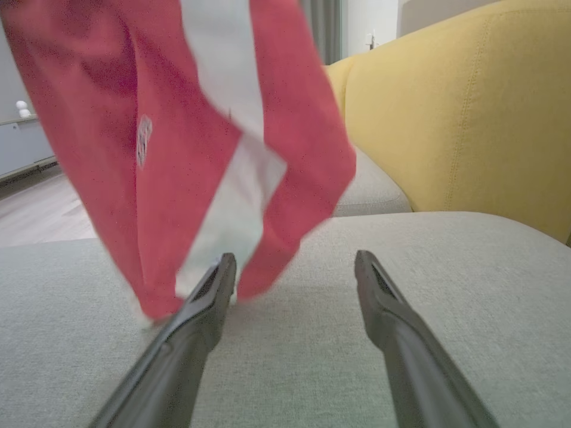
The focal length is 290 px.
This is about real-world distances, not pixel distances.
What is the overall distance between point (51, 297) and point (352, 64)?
1.56 metres

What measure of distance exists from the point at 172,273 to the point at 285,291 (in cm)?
11.3

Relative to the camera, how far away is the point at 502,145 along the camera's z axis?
50.9cm

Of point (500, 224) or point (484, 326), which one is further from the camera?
point (500, 224)

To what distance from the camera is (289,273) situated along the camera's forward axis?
30.5cm

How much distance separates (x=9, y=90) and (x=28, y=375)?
3397mm

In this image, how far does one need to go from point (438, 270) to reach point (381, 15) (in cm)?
202.5

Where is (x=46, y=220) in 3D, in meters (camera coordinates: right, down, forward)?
(-1.320, 0.038, 1.619)

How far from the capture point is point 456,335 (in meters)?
0.22

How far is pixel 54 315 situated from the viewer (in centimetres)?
27.0

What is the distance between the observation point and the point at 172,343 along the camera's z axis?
0.229ft

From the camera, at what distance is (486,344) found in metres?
0.21

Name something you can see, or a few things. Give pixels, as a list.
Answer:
- small pale badge (143, 139)

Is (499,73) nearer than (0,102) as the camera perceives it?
Yes

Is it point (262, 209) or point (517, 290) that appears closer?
point (262, 209)

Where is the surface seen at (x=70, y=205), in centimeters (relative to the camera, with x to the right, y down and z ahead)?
(-131.7, -4.9, 180.9)

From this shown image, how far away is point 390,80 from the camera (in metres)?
0.82

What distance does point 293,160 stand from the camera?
0.19 m
